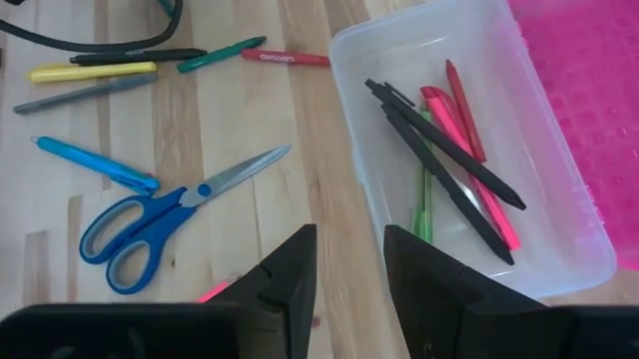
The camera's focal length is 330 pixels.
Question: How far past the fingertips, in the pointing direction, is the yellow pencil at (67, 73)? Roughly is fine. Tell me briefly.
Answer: Something like 0.24 m.

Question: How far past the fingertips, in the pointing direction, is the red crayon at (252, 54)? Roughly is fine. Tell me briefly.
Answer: Something like 0.22 m.

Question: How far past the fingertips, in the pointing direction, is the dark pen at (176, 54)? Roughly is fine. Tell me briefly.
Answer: Something like 0.23 m.

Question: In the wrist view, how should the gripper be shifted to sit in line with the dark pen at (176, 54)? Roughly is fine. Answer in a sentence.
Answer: That's 0.15 m to the left and 0.06 m up.

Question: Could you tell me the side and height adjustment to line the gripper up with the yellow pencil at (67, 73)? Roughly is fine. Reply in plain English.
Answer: 0.26 m to the left and 0.05 m up, then it's aligned.

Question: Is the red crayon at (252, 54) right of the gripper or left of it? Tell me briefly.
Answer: The red crayon at (252, 54)? left.

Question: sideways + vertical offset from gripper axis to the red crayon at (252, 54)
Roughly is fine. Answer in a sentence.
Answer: In the gripper's frame, pointing the fingers straight at the red crayon at (252, 54) calls for a shift of 0.07 m to the left and 0.06 m up.

